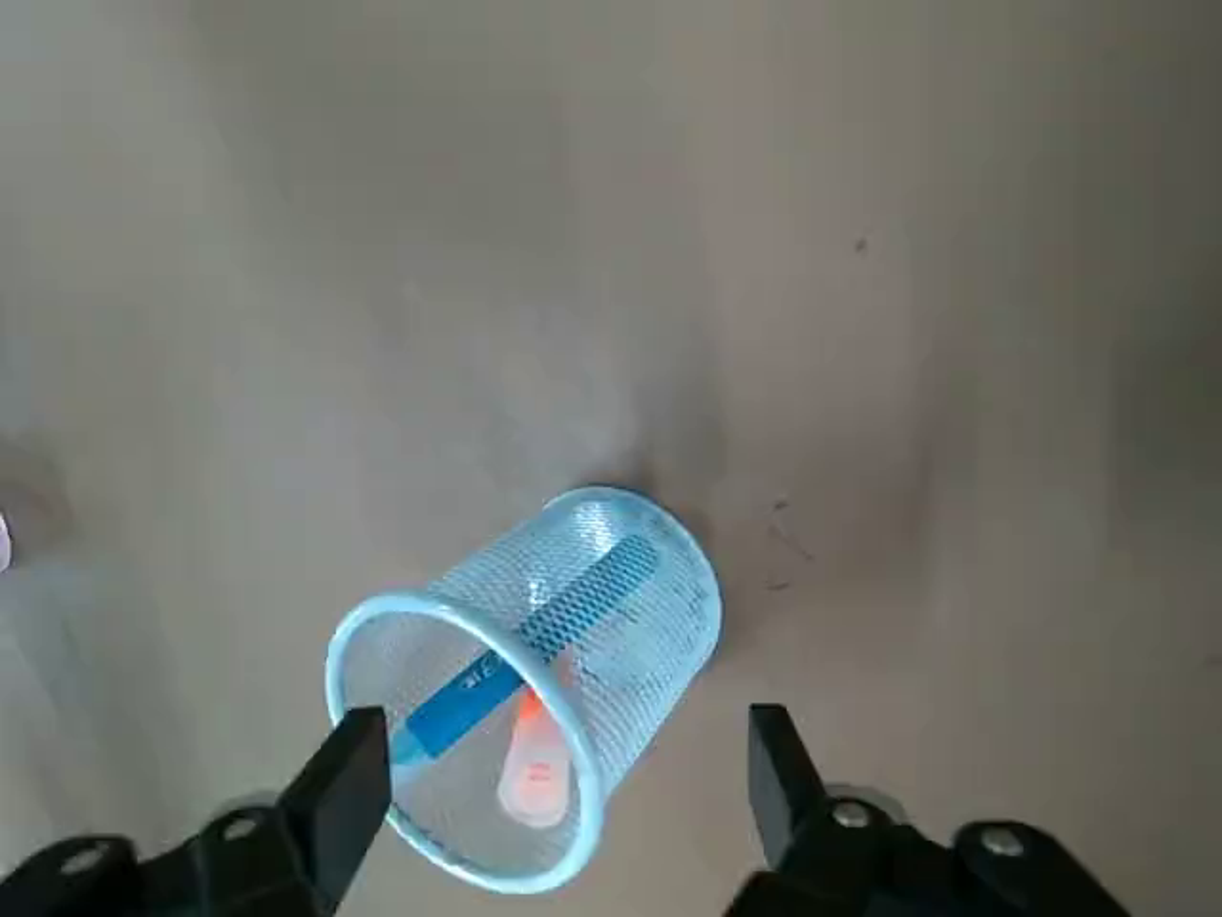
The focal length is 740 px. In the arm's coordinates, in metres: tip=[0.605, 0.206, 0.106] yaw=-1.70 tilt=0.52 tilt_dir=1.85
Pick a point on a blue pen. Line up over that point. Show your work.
Blue pen: pixel (543, 640)
Spot straight below the gripper: (739, 534)
Offset right in the picture ≈ -0.023 m
Offset up in the picture ≈ -0.001 m
Picture right, in the arm's axes = (cos(yaw), sin(yaw)) = (cos(-1.70), sin(-1.70)) = (-0.129, -0.992)
Picture up, in the arm's axes = (-sin(yaw), cos(yaw)) = (0.992, -0.129)
Move = offset right * picture right + offset up * picture up = -0.023 * (-0.129, -0.992) + (-0.001) * (0.992, -0.129) = (0.002, 0.023) m
Target = tip + move = (0.605, 0.206) + (0.002, 0.023) = (0.607, 0.229) m
Distance to move = sqrt(0.002^2 + 0.023^2) = 0.023 m
Lined up before moving (within 0.02 m)? 0.023 >= 0.02, so no
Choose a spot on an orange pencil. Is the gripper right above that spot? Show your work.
Orange pencil: pixel (535, 747)
Spot straight below the gripper: (739, 534)
Offset right in the picture ≈ -0.047 m
Offset up in the picture ≈ -0.061 m
Picture right, in the arm's axes = (cos(yaw), sin(yaw)) = (cos(-1.70), sin(-1.70)) = (-0.129, -0.992)
Picture up, in the arm's axes = (-sin(yaw), cos(yaw)) = (0.992, -0.129)
Move = offset right * picture right + offset up * picture up = -0.047 * (-0.129, -0.992) + (-0.061) * (0.992, -0.129) = (-0.054, 0.054) m
Target = tip + move = (0.605, 0.206) + (-0.054, 0.054) = (0.551, 0.260) m
Distance to move = sqrt((-0.054)^2 + 0.054^2) = 0.076 m
Lined up (within 0.02 m)? 0.076 >= 0.02, so no
